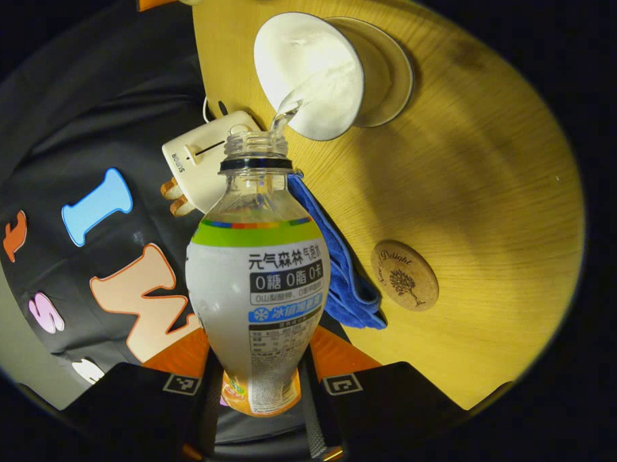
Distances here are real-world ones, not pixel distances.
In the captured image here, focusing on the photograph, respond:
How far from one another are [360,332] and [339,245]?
0.347 meters

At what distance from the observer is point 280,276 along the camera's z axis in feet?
0.227

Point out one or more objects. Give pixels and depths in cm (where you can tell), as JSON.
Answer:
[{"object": "table", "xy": [493, 187]}, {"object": "rumpled blue terry cloth", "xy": [347, 282], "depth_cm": 34.0}, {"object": "round wooden coaster", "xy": [404, 275], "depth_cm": 23.7}, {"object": "bottle", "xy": [256, 282], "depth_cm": 6.6}, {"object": "cup", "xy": [311, 72]}]

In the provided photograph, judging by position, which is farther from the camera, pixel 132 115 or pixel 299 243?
pixel 132 115

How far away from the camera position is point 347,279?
0.335 m

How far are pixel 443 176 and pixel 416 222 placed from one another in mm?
64

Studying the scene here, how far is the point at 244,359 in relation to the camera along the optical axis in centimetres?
7.7

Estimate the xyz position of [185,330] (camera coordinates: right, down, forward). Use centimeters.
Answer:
(-38.8, 38.3, 56.2)

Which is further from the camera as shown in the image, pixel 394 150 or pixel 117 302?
pixel 117 302

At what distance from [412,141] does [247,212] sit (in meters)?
0.140

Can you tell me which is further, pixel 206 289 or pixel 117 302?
pixel 117 302

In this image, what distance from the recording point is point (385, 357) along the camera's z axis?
1.421 feet

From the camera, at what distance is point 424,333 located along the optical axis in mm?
248

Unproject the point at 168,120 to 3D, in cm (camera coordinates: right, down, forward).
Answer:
(-45.5, -44.7, 54.0)

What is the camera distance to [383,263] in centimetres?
27.1

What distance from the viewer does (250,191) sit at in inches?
3.31

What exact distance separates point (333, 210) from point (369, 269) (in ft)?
0.379

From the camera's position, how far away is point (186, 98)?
22.00 inches
